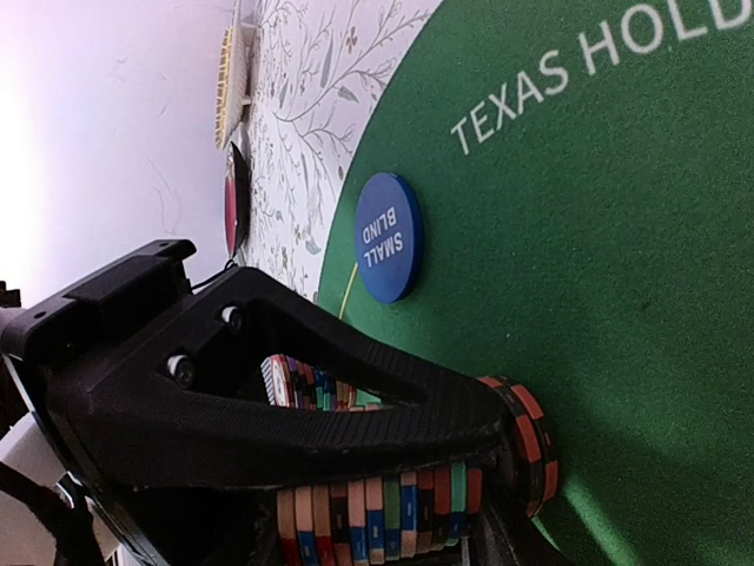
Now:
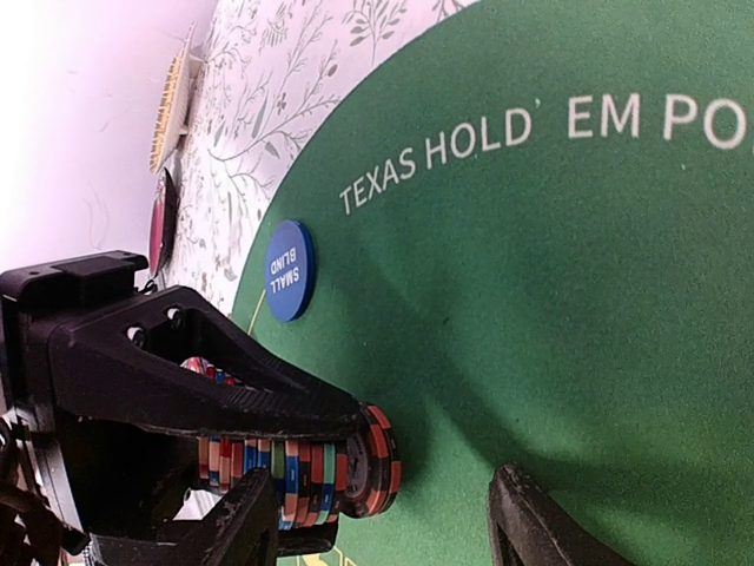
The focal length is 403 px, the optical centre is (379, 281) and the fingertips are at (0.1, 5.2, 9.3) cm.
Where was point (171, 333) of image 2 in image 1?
[232, 338]
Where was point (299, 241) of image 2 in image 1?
[399, 198]
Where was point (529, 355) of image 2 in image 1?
out of view
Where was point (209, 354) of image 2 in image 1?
[289, 349]
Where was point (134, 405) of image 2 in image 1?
[194, 467]
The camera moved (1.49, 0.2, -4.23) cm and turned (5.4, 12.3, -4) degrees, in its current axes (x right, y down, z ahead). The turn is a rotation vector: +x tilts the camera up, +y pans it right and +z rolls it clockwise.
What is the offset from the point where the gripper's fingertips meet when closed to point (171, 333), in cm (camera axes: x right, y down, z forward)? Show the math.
Same point in image 1: (232, 338)
Lens distortion: too large to triangulate
Depth by eye ≈ 11.2 cm
Right of the camera ≈ -6.4 cm
Down from the camera ≈ 1.6 cm
From the fingertips = (right, down, depth) - fingertips = (-6.4, 1.6, 11.2) - (0.1, 5.2, 9.3) = (-6.5, -3.6, 1.9) cm
Between the fingers? no
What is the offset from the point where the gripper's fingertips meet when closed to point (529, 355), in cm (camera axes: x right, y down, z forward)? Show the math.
Same point in image 1: out of view, so can't triangulate
Depth by eye ≈ 9.1 cm
Right of the camera ≈ 3.6 cm
Down from the camera ≈ 1.8 cm
From the fingertips = (right, down, depth) - fingertips = (3.6, 1.8, 9.1) - (0.1, 5.2, 9.3) = (3.5, -3.4, -0.2) cm
Between the fingers? no
